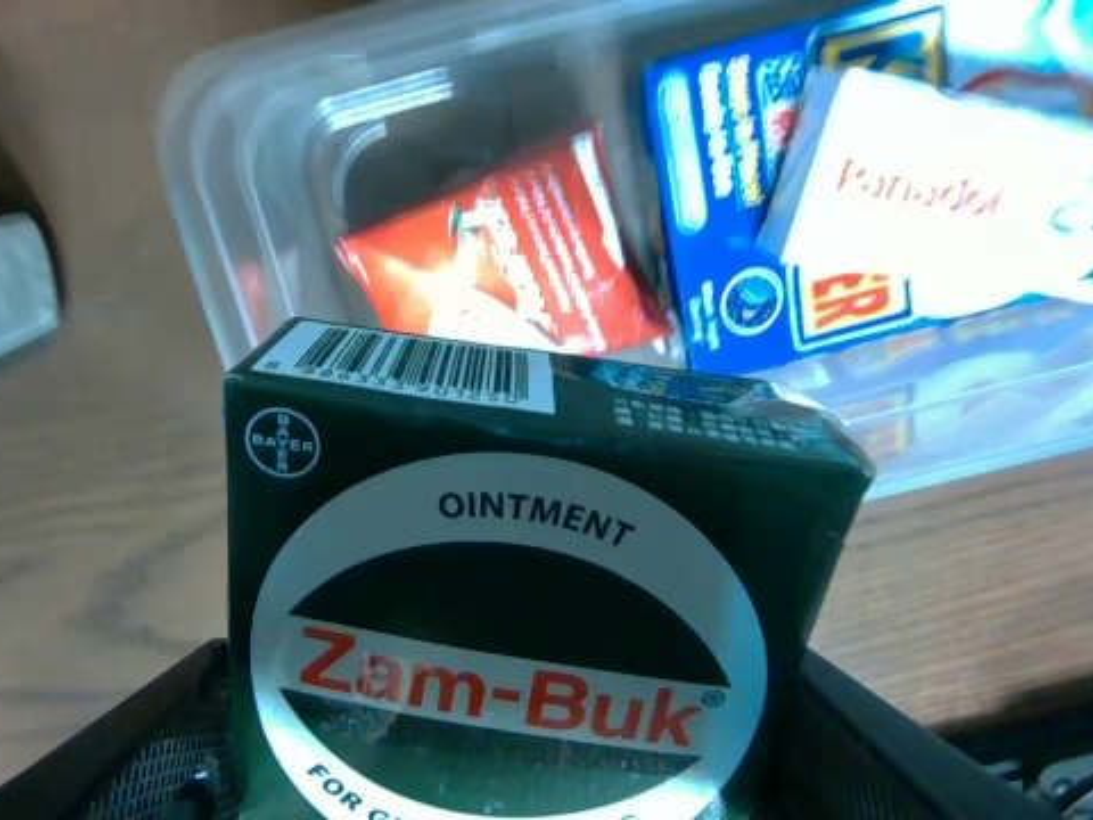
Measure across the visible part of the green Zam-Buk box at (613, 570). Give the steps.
Real size: about 6.0 cm
Opposite edges: (231, 570), (829, 570)
Size in pixels = 829 - 231 = 598 px
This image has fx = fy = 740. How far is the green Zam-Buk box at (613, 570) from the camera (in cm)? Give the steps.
Depth = focal length * real size / size in pixels = 740 * 6.0 / 598 = 7.4 cm
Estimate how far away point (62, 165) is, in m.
0.24
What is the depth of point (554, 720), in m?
0.08
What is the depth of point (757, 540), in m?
0.07
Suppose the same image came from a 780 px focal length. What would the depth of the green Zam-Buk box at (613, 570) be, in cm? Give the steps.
Depth = focal length * real size / size in pixels = 780 * 6.0 / 598 = 7.8 cm
